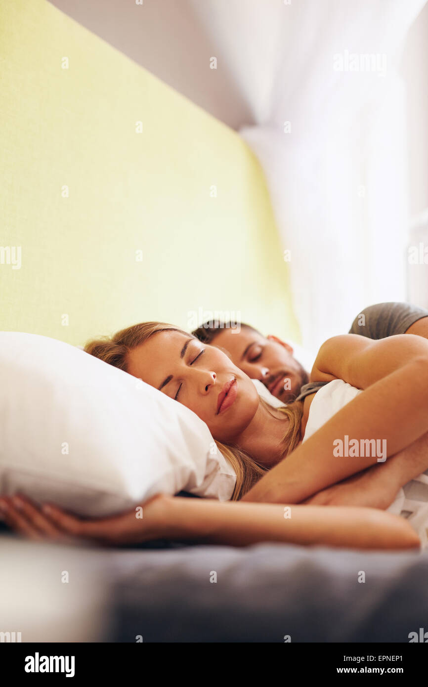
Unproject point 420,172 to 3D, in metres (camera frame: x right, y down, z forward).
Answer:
(1.21, -1.00, 2.71)

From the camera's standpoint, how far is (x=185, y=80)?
196cm

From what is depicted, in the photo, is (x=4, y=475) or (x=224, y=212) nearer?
(x=4, y=475)

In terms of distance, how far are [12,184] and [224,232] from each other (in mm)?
1143

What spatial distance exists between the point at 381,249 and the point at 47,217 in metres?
2.21

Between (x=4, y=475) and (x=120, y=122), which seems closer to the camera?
(x=4, y=475)

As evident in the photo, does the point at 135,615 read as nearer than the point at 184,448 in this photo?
Yes

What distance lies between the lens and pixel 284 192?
94.2 inches

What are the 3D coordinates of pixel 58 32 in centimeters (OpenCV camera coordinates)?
(-41, -82, 122)

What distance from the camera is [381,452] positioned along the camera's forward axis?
25.9 inches

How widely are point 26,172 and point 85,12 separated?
77cm

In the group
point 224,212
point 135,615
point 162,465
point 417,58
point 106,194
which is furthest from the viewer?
point 417,58

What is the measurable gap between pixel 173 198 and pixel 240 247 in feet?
1.75

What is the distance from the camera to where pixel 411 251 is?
8.77 ft

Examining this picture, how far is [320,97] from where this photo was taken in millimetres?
2193

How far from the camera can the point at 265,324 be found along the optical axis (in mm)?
2270

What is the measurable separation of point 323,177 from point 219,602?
2425 millimetres

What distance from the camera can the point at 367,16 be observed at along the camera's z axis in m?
1.80

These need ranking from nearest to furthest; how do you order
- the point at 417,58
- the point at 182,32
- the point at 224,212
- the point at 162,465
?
the point at 162,465 → the point at 182,32 → the point at 224,212 → the point at 417,58

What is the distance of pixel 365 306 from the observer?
8.99 ft

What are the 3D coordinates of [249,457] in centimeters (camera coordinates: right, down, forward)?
(7, 21, 87)

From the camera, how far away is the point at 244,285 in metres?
2.18

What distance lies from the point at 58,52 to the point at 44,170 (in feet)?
1.12
